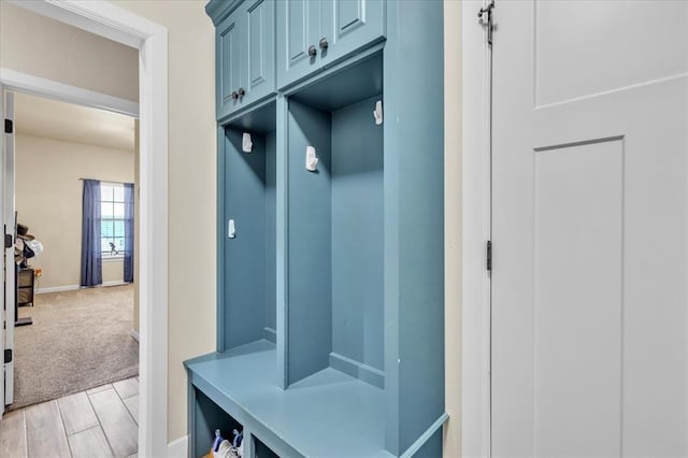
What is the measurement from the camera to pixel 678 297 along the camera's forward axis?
77 centimetres

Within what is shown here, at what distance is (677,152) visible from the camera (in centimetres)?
77

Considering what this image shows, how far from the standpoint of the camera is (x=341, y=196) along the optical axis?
1.51 m

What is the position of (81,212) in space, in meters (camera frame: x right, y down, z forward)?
(-4.98, -0.32, 6.26)

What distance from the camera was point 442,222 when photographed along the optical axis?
3.85 feet

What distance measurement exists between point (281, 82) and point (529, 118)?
0.92 meters

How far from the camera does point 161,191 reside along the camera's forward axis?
5.12ft

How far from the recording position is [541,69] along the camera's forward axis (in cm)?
96

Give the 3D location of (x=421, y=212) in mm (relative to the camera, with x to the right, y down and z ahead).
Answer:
(254, -54, 1076)

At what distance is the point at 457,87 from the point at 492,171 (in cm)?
33

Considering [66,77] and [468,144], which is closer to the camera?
[468,144]

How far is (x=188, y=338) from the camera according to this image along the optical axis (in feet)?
5.43

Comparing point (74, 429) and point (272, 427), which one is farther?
point (74, 429)

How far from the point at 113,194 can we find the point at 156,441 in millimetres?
6666

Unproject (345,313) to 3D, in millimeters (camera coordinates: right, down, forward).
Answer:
(7, 382, 1493)

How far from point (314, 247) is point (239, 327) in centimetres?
72

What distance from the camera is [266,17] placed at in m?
1.41

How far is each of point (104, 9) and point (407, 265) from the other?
164cm

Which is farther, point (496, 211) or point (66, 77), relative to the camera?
point (66, 77)

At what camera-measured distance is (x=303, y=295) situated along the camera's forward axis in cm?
142

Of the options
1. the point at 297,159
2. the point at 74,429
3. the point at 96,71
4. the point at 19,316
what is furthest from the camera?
the point at 19,316

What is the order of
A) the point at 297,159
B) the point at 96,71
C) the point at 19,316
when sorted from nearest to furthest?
the point at 297,159 < the point at 96,71 < the point at 19,316

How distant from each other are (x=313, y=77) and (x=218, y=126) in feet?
2.53
